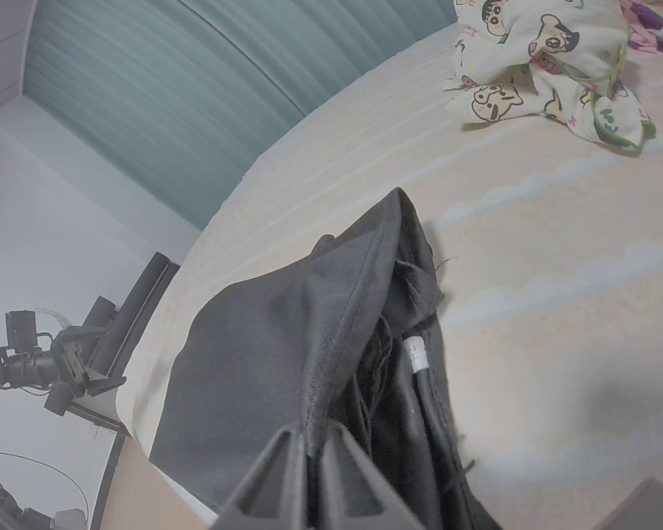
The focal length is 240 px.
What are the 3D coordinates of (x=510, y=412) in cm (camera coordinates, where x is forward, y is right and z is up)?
(7.4, 7.2, -5.5)

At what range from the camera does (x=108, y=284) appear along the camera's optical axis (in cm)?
160.1

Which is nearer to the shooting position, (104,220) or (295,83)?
(295,83)

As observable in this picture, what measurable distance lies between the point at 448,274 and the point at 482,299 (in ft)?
0.086

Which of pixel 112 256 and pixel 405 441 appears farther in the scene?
pixel 112 256

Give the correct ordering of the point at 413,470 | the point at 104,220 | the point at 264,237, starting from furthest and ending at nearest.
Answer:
the point at 104,220
the point at 264,237
the point at 413,470

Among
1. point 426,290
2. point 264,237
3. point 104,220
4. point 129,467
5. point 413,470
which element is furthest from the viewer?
point 104,220

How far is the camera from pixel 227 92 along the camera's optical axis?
4.382 ft

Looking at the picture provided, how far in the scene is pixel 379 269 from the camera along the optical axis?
10.9 cm

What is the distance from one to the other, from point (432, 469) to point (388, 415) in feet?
0.102

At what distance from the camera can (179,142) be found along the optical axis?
5.308 feet

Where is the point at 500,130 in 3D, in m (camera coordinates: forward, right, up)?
(0.181, 0.148, 0.119)

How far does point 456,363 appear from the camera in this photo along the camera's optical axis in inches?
4.02

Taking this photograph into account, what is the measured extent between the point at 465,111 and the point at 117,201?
264.1 centimetres

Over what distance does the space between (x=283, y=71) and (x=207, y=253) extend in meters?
1.266

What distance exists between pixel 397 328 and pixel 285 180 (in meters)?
0.484

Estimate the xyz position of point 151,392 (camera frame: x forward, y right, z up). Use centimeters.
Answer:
(31.9, -31.1, -21.5)

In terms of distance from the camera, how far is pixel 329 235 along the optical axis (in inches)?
9.68

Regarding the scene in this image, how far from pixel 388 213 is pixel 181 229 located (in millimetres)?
2596

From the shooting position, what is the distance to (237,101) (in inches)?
54.48

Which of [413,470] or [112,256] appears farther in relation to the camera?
[112,256]

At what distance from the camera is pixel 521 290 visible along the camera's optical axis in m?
0.103

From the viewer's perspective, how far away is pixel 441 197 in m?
0.180
